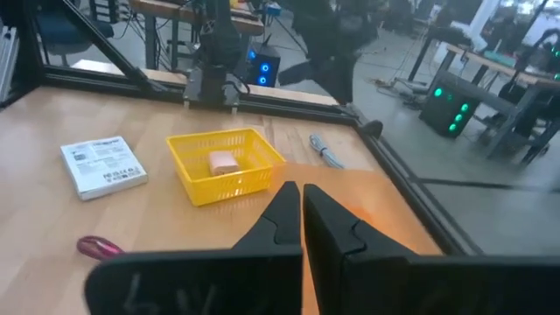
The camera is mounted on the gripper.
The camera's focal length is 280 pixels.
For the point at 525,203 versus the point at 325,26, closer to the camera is the point at 325,26.
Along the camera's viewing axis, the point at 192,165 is 46 cm out.
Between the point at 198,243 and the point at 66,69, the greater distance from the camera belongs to the point at 66,69.
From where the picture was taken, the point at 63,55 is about 199 cm away.
